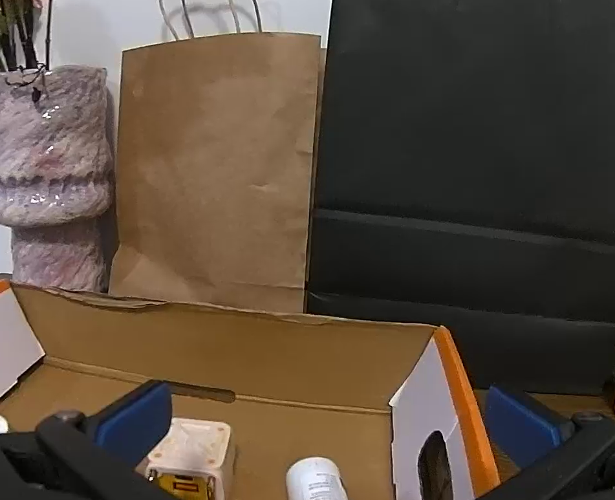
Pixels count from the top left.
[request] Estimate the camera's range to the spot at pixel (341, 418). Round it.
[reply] 31 centimeters
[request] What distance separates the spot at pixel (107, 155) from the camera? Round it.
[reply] 45 centimeters
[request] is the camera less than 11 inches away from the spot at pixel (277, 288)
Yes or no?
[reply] no
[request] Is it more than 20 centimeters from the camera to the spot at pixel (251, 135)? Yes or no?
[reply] yes
